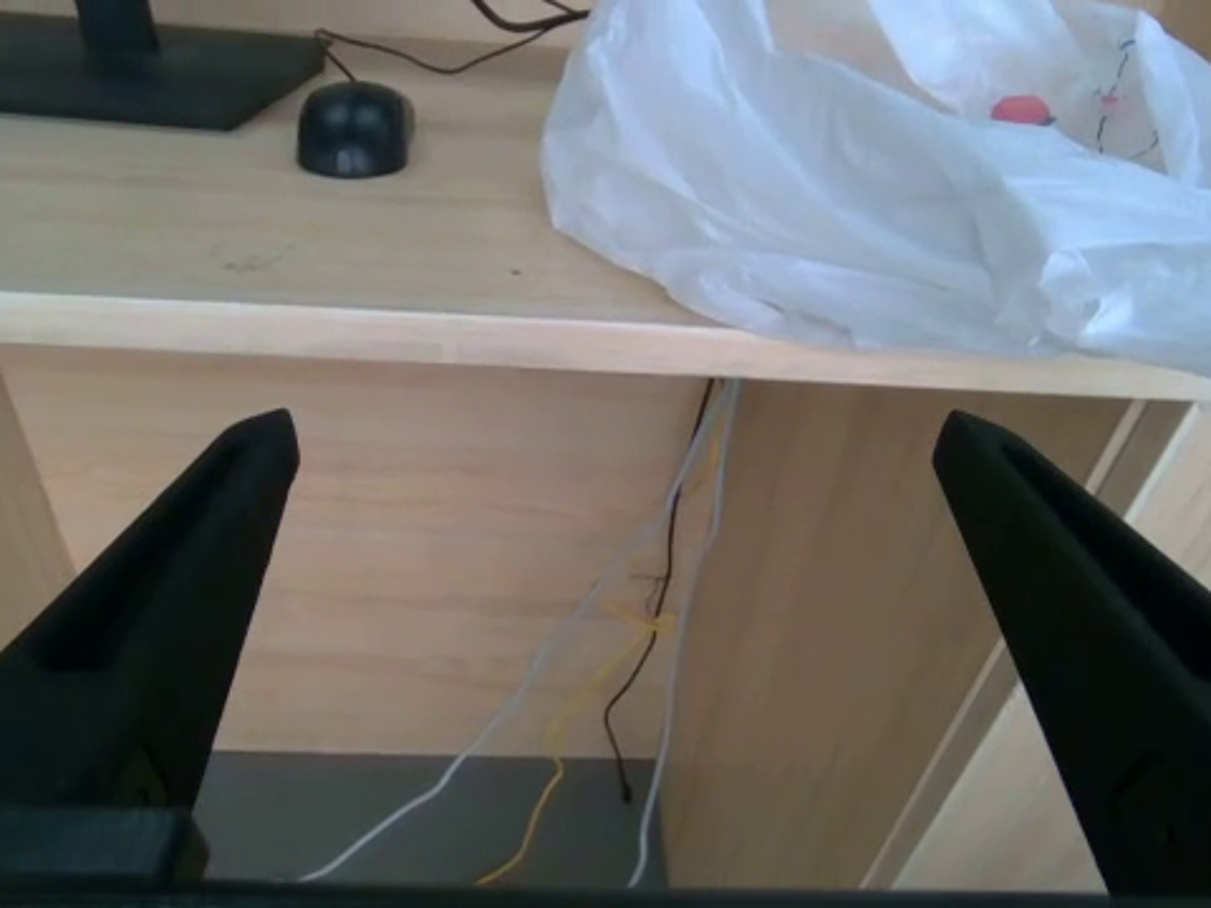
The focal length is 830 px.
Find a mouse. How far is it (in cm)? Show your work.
Pixel: (356, 127)
Endpoints: (298, 129), (412, 129)
Size in the image = 412 - 298 = 114 px
Real size ≈ 5.1 cm
Depth = focal length × real size / size in the image = 830 × 5.1 / 114 = 37.1 cm
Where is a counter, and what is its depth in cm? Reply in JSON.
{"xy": [134, 253], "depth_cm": 28.8}
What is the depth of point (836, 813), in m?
0.562
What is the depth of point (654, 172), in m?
0.277
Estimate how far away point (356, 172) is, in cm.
36.6
